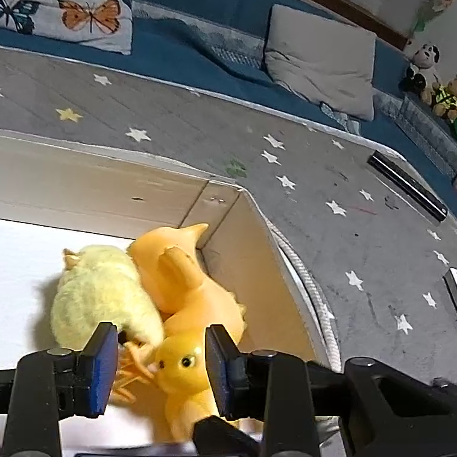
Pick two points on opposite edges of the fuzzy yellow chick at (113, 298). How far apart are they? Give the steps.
Actual size ≈ 5.0 cm
Edge pixels: (55, 296), (150, 300)
Size in the image = √((150 - 55)² + (300 - 296)²) = 95 px
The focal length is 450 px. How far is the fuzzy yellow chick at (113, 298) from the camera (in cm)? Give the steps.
Depth = focal length · actual size / size in the image = 450 · 5.0 / 95 = 23.7 cm
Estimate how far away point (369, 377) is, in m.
0.08
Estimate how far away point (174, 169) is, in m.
0.30
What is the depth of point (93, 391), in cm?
10.4
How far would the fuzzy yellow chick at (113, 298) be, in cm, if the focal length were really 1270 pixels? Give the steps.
Depth = focal length · actual size / size in the image = 1270 · 5.0 / 95 = 66.8 cm
